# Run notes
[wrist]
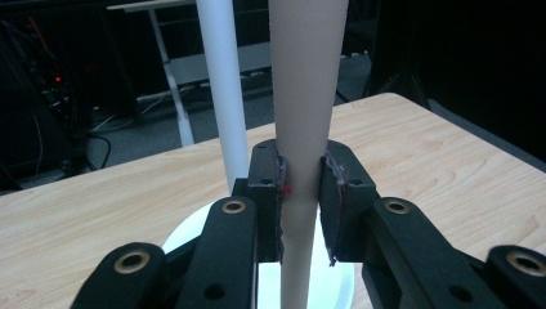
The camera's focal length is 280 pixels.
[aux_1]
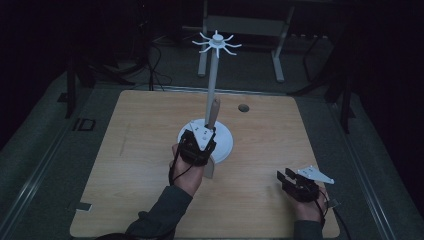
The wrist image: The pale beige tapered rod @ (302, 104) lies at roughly 78 millimeters from the camera.
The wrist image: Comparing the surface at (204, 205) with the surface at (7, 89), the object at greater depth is the surface at (7, 89).
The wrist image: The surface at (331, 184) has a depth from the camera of 85 millimeters.
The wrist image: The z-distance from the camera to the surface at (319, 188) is 98 millimeters.
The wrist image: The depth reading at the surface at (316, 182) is 95 millimeters.
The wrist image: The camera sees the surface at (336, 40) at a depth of 71 millimeters.
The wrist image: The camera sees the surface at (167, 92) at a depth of 1893 millimeters.
